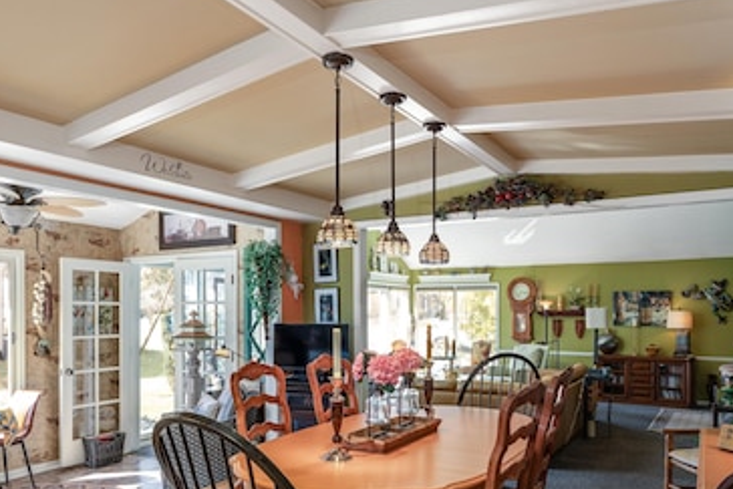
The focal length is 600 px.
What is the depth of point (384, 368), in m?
2.83
